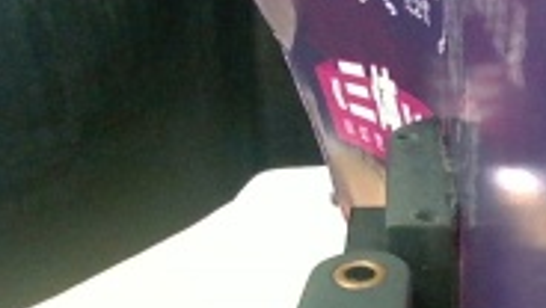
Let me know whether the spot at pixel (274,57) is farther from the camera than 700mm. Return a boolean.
True
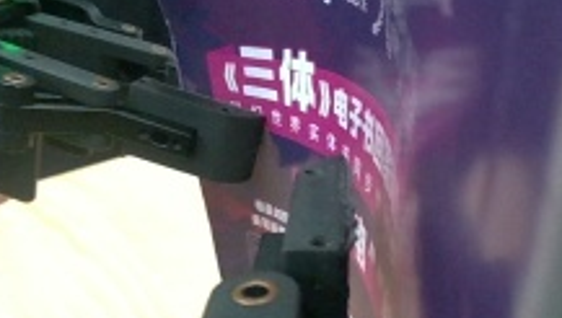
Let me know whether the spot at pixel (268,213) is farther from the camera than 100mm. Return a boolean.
True
